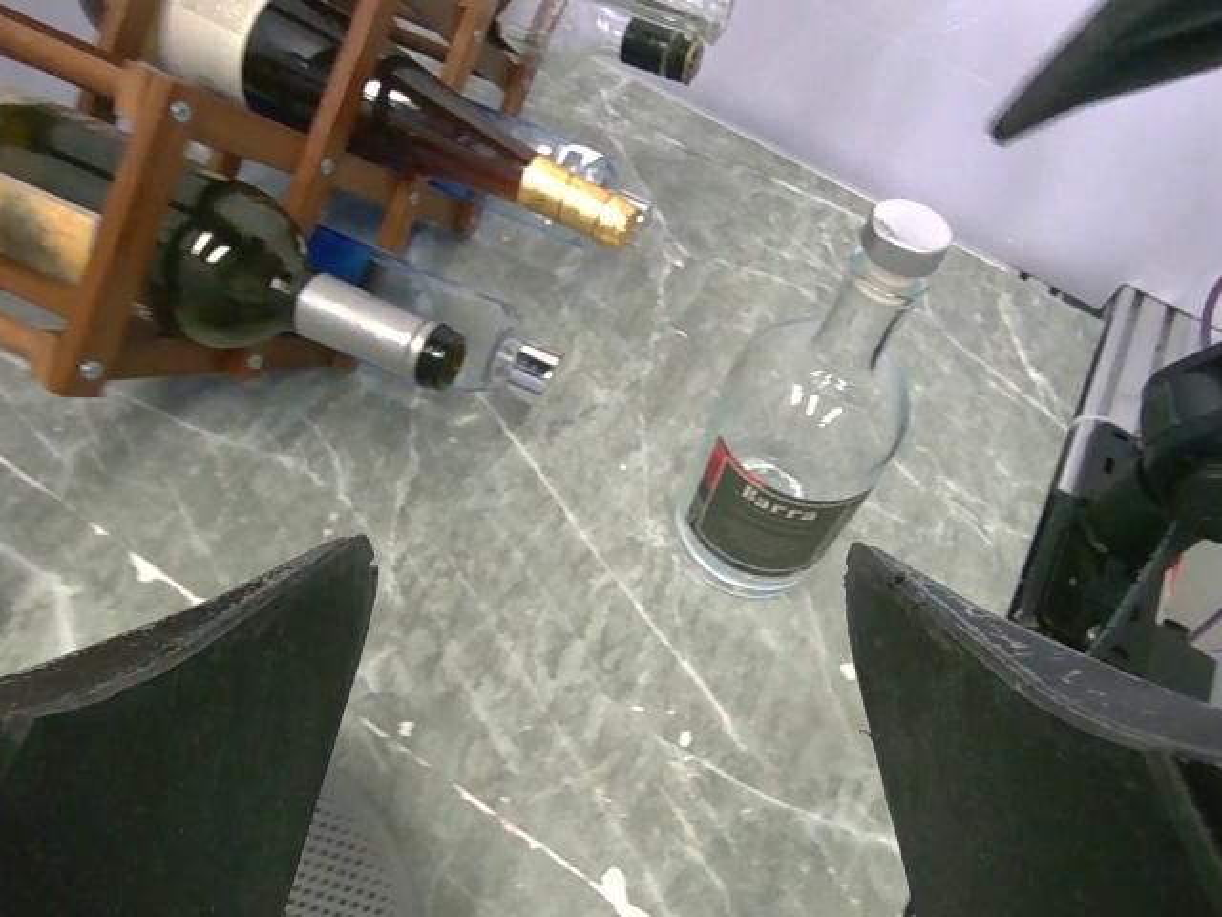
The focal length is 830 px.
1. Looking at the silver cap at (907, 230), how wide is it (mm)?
Looks like 31 mm.
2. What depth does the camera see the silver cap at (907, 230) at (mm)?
About 313 mm.
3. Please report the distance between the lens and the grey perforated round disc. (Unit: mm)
Depth: 310 mm.
